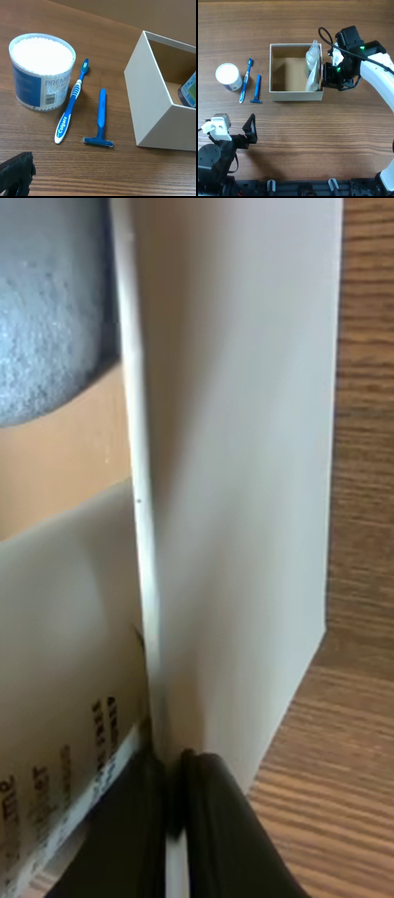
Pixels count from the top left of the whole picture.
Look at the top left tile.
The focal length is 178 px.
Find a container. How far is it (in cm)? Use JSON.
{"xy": [149, 93], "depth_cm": 25.8}
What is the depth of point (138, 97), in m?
0.296
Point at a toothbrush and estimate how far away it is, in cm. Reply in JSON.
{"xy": [71, 101], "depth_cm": 27.5}
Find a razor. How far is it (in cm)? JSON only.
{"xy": [102, 113], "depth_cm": 28.0}
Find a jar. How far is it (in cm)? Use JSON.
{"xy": [42, 73], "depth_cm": 20.3}
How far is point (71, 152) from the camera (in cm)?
23.2
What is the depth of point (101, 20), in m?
0.544
